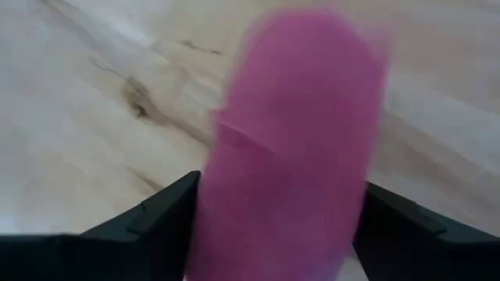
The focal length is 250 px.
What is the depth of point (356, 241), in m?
0.089
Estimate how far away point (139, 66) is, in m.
0.145
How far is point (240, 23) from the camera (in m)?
0.136
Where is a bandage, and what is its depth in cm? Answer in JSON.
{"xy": [289, 140], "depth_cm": 9.0}
